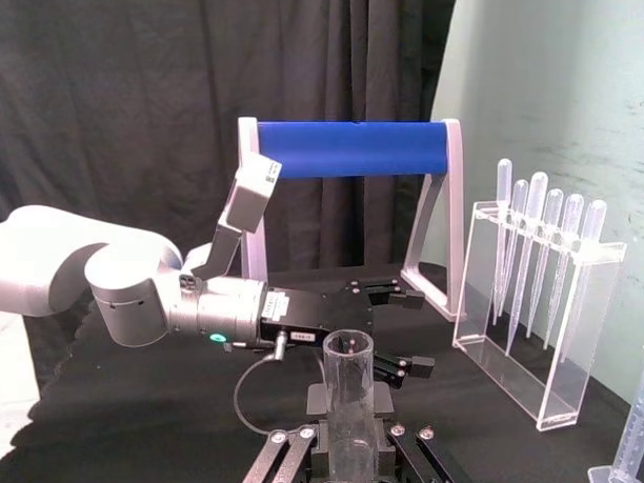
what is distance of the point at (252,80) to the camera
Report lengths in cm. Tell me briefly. The point at (252,80) lies at roughly 111.1 centimeters from the camera.
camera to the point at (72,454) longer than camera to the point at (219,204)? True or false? false
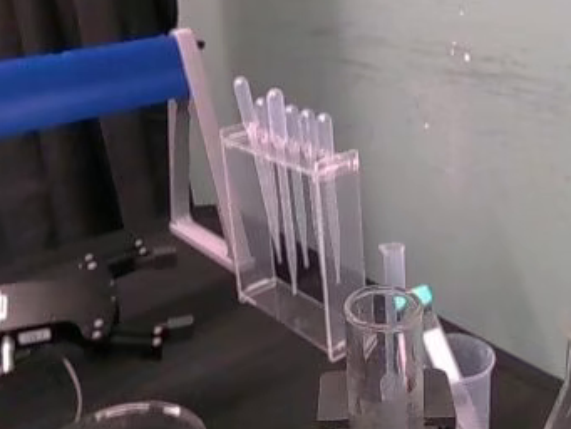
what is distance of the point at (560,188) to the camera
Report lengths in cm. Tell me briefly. The point at (560,188) lies at roughly 80.4 centimeters from the camera.
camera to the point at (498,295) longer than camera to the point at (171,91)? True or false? true
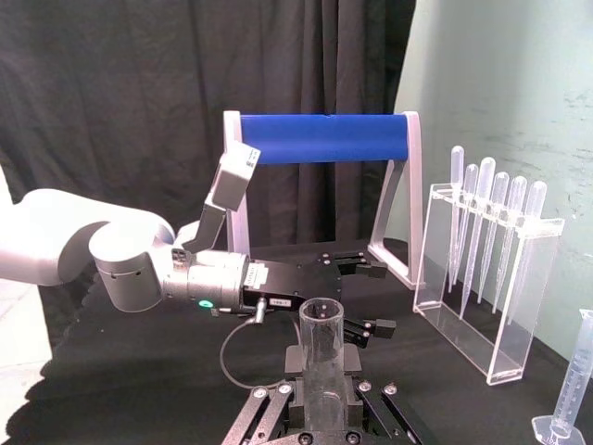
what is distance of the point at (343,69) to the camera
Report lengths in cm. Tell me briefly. The point at (343,69) lies at roughly 81.9 centimeters from the camera.
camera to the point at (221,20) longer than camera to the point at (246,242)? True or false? true
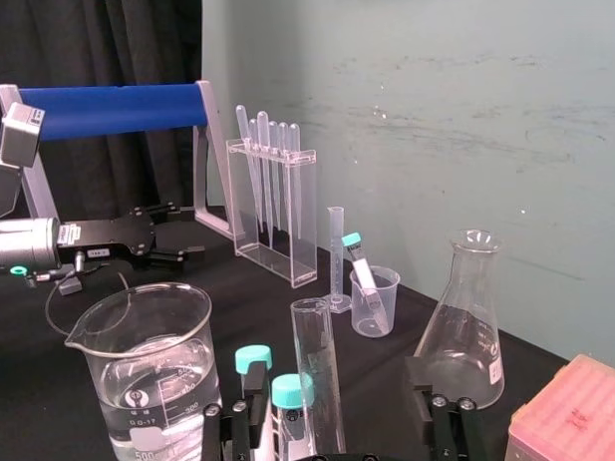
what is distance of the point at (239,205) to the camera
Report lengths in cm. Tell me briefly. The point at (239,205) lies at roughly 65.7 centimeters from the camera.
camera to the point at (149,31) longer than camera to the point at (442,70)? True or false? true
